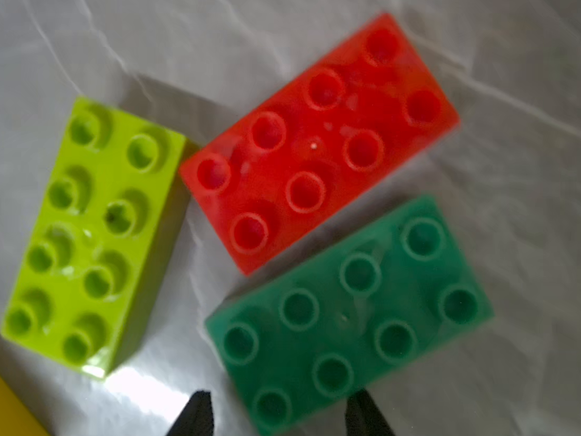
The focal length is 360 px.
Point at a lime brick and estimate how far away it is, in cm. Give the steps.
Position in the image: (96, 235)
Endpoints: (62, 364), (142, 119)
Size in the image = √((142 - 62)² + (364 - 119)²) = 258 px
Real size ≈ 6.3 cm
Distance = focal length · real size / size in the image = 360 · 6.3 / 258 = 8.8 cm
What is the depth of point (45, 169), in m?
0.114
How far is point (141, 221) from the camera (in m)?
0.091
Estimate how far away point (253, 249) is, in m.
0.087
